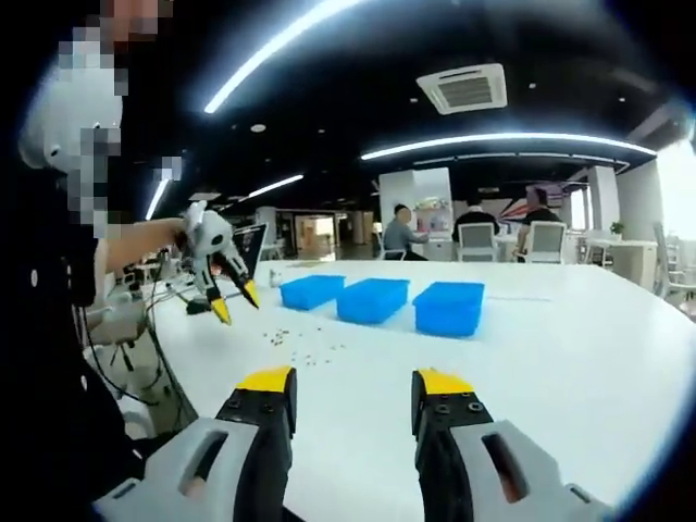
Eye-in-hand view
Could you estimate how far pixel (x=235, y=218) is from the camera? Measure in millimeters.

4789 millimeters or so.

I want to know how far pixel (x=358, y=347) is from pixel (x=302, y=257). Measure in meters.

I get 4.538 meters.

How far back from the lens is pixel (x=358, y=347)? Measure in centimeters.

The depth is 34.7 centimeters.

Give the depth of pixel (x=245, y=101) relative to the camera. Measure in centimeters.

Close to 204.2 centimeters.

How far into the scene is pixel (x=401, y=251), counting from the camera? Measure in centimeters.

Its depth is about 295.7 centimeters.

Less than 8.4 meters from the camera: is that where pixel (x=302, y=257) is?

yes

